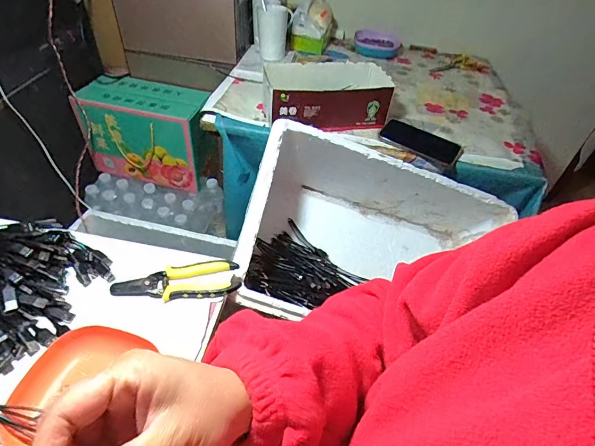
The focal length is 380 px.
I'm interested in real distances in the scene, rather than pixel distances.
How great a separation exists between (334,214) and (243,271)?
36.1cm

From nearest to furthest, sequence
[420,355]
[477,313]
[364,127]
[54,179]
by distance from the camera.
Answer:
[477,313] → [420,355] → [364,127] → [54,179]

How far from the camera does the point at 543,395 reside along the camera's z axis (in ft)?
0.61

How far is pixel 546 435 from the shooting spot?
0.580 feet

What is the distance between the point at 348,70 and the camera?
792mm

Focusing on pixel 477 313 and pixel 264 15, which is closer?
pixel 477 313

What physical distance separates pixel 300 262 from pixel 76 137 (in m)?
0.72

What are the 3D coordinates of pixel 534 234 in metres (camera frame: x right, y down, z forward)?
(0.146, 0.007, 0.231)

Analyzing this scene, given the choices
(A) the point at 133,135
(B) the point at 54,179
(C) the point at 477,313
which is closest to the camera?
(C) the point at 477,313

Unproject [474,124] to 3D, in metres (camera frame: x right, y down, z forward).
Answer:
(0.410, -0.229, 0.871)

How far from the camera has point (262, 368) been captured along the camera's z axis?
25.1 cm

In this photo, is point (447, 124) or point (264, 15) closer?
point (447, 124)

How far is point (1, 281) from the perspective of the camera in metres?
0.47

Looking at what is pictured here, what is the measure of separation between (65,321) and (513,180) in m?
0.81

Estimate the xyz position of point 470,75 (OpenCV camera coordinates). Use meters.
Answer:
(0.476, -0.406, 1.035)

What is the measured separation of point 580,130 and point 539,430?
1.54 m

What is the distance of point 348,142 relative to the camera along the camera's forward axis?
70.9 centimetres

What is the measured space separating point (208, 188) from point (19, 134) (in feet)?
1.52

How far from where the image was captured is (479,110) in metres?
0.92

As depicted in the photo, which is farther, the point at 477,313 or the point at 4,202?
the point at 4,202

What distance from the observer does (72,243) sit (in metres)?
0.54

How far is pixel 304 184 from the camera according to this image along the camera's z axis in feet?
2.80

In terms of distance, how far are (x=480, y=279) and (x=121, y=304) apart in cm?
44.2
